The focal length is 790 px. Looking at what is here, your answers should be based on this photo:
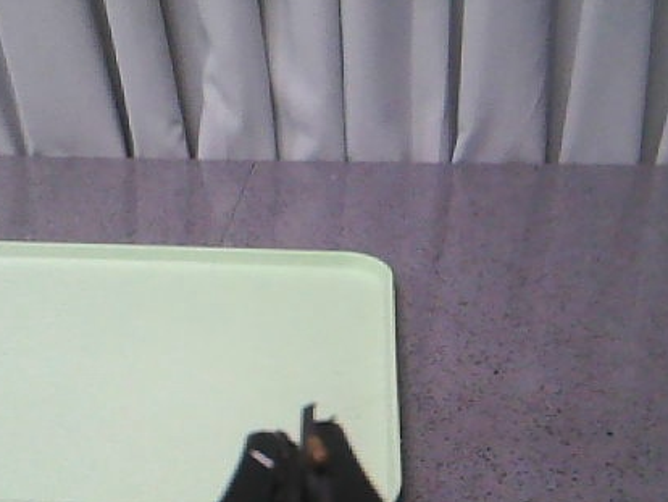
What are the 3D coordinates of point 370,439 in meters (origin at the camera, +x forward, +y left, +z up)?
(0.394, -0.018, -0.094)

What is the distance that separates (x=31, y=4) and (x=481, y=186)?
1.444 feet

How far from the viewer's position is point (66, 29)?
0.731m

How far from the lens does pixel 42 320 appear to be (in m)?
0.487

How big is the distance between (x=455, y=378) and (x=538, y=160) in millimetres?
386

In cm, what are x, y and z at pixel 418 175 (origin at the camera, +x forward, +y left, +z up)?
(74.5, -7.8, 7.0)

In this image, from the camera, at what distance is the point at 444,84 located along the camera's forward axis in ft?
2.465

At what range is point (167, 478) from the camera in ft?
1.198

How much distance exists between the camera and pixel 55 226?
63.1 centimetres

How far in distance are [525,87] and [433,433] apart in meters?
0.434

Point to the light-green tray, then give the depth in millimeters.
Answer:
(79,372), 437 millimeters

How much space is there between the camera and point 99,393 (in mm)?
421

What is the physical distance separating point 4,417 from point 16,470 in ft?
0.147

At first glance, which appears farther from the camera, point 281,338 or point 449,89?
point 449,89

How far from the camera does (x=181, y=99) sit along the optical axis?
2.557ft

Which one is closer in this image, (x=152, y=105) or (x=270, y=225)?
(x=270, y=225)

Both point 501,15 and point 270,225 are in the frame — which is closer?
point 270,225

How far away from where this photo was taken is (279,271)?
1.809 ft
